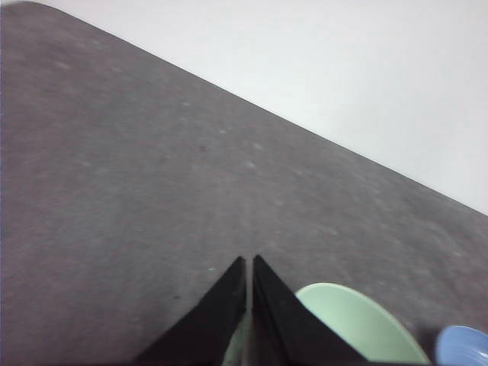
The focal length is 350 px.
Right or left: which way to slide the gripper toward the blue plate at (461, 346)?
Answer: right
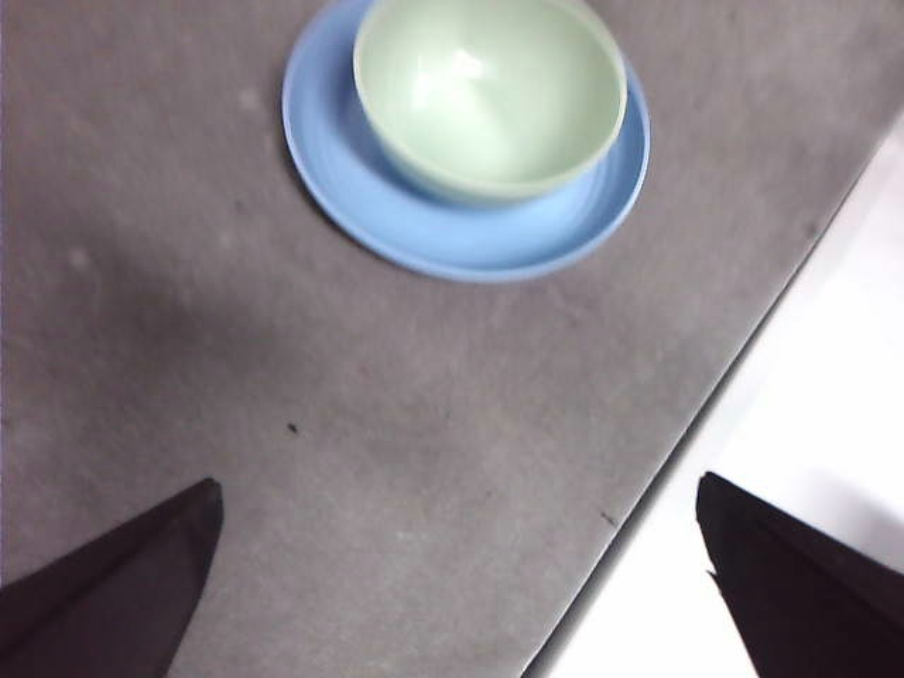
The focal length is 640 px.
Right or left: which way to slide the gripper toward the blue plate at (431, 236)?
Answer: left
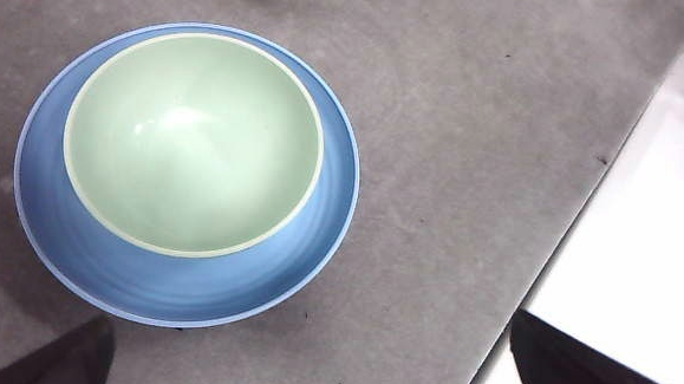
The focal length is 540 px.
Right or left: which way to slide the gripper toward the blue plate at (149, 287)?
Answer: left
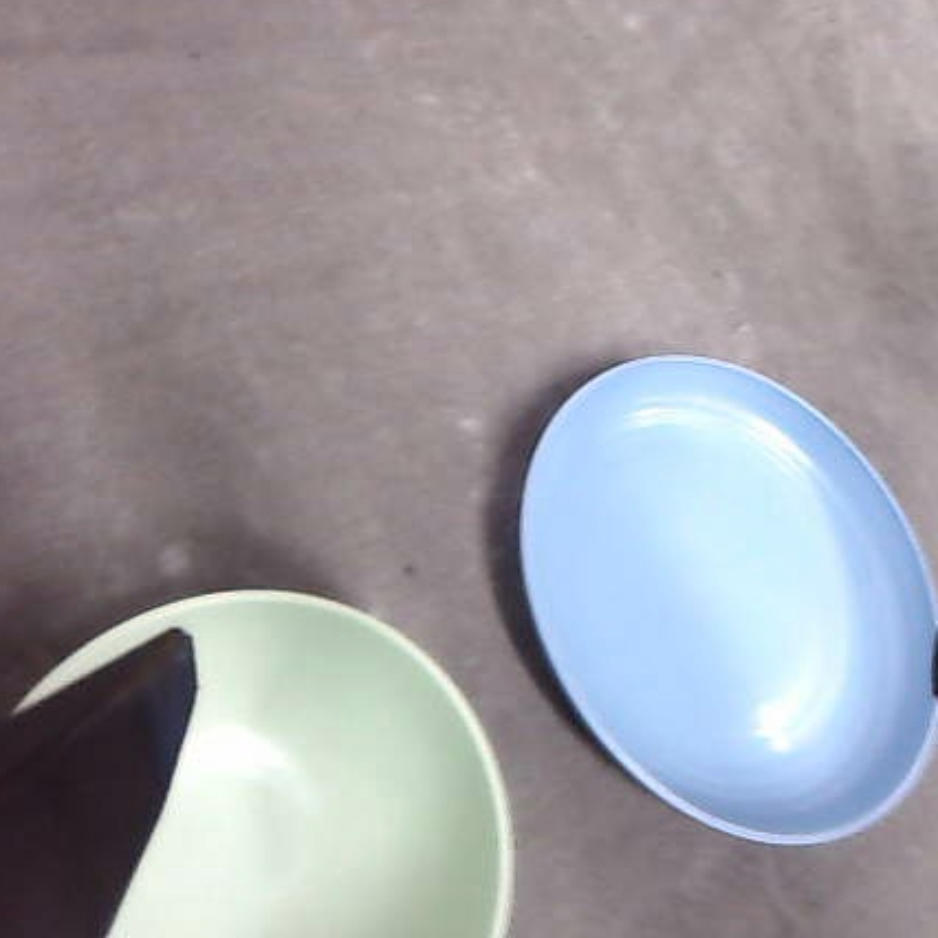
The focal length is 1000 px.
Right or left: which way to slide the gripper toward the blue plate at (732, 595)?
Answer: right
